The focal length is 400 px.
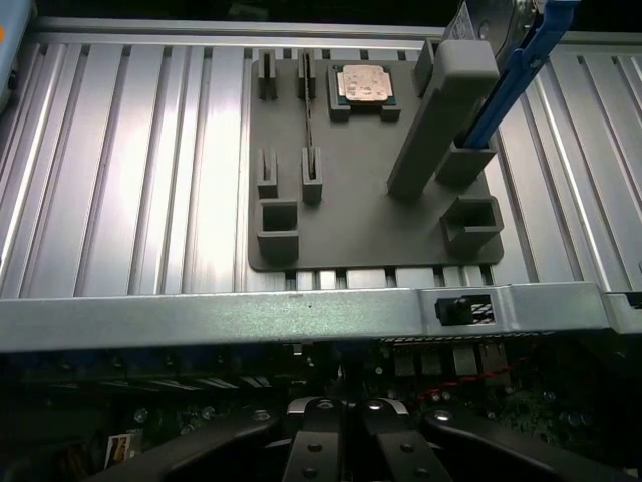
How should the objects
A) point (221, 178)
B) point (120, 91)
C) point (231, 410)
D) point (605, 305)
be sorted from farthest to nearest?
point (120, 91) → point (221, 178) → point (231, 410) → point (605, 305)

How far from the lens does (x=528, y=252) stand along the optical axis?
1.101 ft

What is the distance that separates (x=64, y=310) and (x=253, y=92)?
0.31m

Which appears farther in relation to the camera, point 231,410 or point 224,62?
point 224,62

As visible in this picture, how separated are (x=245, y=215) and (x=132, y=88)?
0.592ft

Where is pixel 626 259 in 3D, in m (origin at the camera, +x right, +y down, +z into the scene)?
(0.264, 0.012, 0.336)

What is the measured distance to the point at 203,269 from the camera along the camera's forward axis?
0.31 meters

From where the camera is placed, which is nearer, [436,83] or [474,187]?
[436,83]

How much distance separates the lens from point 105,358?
0.16m

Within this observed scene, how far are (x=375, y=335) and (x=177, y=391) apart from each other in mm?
171

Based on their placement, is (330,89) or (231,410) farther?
(330,89)

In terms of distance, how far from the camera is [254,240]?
1.062ft

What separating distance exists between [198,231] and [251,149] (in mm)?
90

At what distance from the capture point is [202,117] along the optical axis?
0.38 m

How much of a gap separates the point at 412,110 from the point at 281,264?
20.0 cm

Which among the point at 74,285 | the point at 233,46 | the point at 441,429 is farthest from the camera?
the point at 233,46

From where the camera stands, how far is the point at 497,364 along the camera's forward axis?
9.75 inches

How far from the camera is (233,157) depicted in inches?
14.13

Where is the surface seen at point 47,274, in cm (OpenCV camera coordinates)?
(-21.2, 2.2, 30.4)

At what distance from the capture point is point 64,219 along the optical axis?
1.062 ft

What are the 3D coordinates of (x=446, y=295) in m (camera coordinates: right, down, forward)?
(0.044, 0.017, 0.136)

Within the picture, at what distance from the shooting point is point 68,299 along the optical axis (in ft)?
0.42

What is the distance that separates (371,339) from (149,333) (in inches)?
2.78
